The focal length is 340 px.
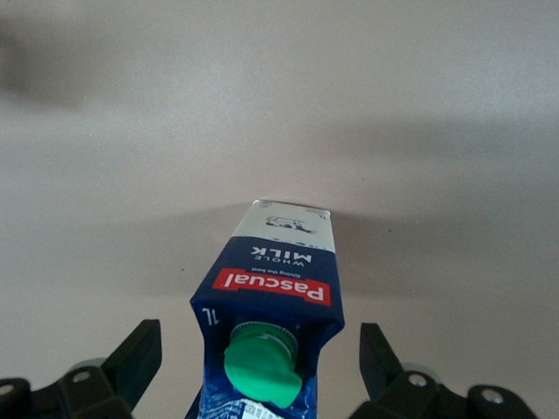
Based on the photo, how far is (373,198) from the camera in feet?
1.067

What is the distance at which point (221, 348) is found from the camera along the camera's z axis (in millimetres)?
155

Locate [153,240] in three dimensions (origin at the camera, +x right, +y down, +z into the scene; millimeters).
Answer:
(-135, 29, 354)

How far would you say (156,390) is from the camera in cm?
40.9

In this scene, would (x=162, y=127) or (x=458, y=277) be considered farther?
(x=458, y=277)

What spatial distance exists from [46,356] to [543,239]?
0.564 meters

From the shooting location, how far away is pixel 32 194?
0.349m

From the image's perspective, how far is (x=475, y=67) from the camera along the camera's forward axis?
0.288m

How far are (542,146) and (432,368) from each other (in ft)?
0.829

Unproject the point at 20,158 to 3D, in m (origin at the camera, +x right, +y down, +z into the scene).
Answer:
(-0.265, -0.055, 0.339)

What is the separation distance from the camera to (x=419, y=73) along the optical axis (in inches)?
11.51

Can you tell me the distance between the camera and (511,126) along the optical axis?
0.299 meters

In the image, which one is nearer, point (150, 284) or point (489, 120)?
point (489, 120)

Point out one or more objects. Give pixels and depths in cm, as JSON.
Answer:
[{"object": "milk carton", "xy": [272, 297], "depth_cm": 15.8}, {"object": "green screw cap", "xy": [259, 365], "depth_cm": 14.5}]

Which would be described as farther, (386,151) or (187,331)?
(187,331)

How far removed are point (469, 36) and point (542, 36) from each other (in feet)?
0.191

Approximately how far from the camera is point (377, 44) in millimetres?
288

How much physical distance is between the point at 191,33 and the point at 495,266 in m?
0.364
